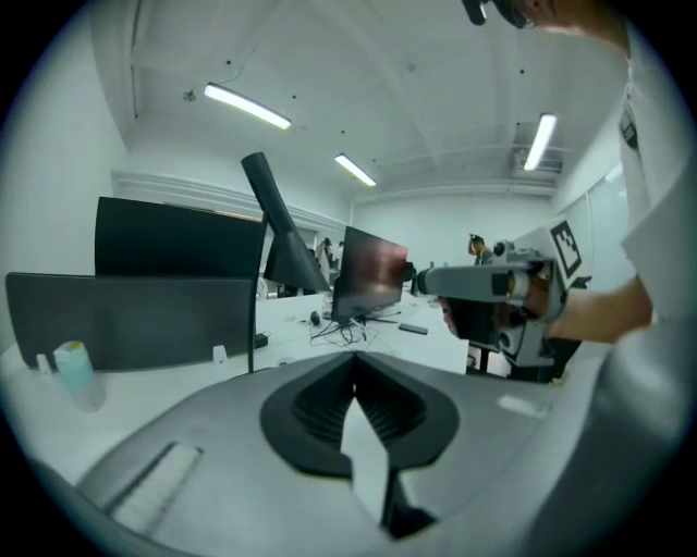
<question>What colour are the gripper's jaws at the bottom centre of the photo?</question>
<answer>Black</answer>
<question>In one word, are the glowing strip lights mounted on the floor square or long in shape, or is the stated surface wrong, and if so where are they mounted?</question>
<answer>Ceiling</answer>
<question>What depth does the camera see the lamp @ (276, 224) at? Give it in cm. No need to be exact.</question>
<answer>28</answer>
<question>Depth ordering question: the spot at (352, 323) in front of the spot at (419, 220) relative to the camera?</question>
<answer>Yes</answer>
<question>Determine whether the spot at (208, 285) or the spot at (398, 171) is closer to the camera.</question>
<answer>spot at (208, 285)</answer>
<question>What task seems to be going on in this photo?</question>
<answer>Using hand-held grippers at a desk</answer>
